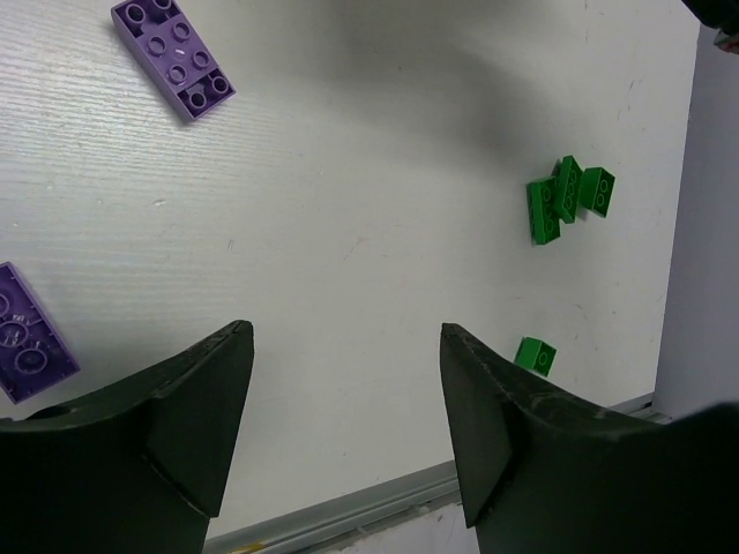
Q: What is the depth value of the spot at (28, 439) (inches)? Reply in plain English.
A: The camera is 2.0 inches from the spot at (28, 439).
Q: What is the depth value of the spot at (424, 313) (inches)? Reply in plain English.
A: The camera is 15.5 inches from the spot at (424, 313).
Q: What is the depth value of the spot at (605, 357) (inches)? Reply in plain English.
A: The camera is 22.8 inches from the spot at (605, 357).
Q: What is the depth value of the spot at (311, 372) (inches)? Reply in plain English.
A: The camera is 13.3 inches from the spot at (311, 372).
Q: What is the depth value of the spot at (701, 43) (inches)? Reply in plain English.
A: The camera is 25.0 inches from the spot at (701, 43).
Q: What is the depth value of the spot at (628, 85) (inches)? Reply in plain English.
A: The camera is 20.9 inches from the spot at (628, 85).
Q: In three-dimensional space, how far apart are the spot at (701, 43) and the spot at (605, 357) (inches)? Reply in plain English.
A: ~18.5 inches
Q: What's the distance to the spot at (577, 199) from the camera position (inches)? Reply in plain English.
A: It's 19.3 inches away.
